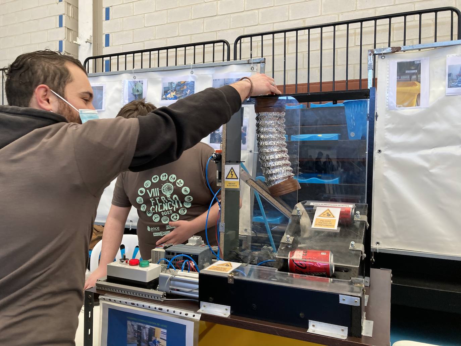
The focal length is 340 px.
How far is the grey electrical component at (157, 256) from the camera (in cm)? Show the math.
Edges: (157, 247), (157, 263)
Physical size ≈ 5.2 cm
Size in the image = 263 - 247 = 16 px
Distance = focal length · physical size / size in the image = 340 · 5.2 / 16 = 110.5 cm
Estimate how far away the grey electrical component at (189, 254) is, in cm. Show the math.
Edges: (164, 255), (212, 258)
Physical size ≈ 14.5 cm
Size in the image = √((212 - 164)² + (258 - 255)²) = 48 px
Distance = focal length · physical size / size in the image = 340 · 14.5 / 48 = 102.7 cm
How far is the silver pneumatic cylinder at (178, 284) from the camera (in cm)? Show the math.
Edges: (158, 280), (198, 286)
Physical size ≈ 10.8 cm
Size in the image = √((198 - 158)² + (286 - 280)²) = 40 px
Distance = focal length · physical size / size in the image = 340 · 10.8 / 40 = 91.8 cm
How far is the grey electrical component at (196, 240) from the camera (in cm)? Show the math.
Edges: (188, 239), (204, 241)
Physical size ≈ 5.3 cm
Size in the image = √((204 - 188)² + (241 - 239)²) = 16 px
Distance = focal length · physical size / size in the image = 340 · 5.3 / 16 = 112.6 cm
